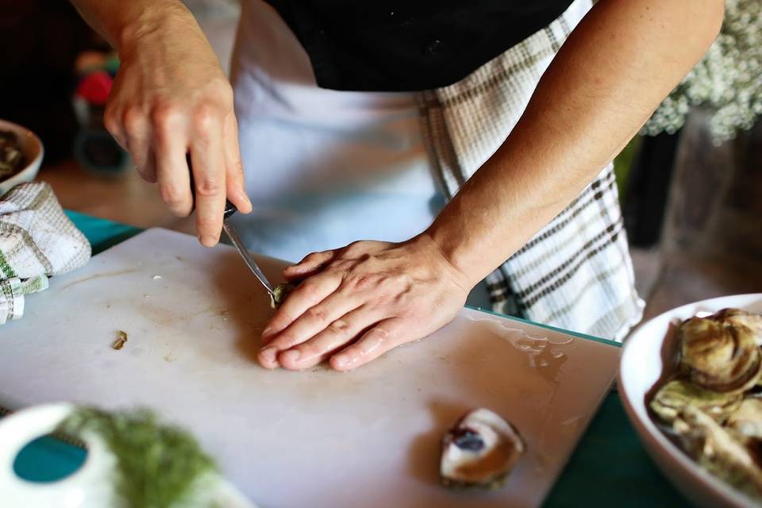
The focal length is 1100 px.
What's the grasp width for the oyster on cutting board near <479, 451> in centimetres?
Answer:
6 centimeters or so.
